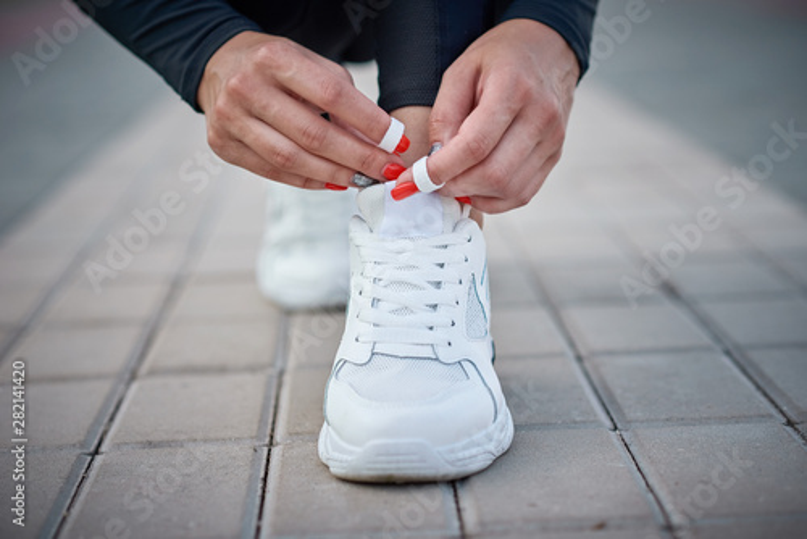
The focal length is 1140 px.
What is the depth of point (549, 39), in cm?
66.7
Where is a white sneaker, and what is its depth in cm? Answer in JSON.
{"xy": [413, 347], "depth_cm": 64.8}
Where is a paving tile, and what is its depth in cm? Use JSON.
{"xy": [554, 484], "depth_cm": 62.3}
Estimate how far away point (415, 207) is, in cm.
65.4
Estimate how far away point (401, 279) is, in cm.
65.8
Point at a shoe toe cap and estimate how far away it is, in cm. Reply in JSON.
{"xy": [410, 413], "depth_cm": 62.2}
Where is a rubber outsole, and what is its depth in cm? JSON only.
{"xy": [415, 455], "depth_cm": 61.7}
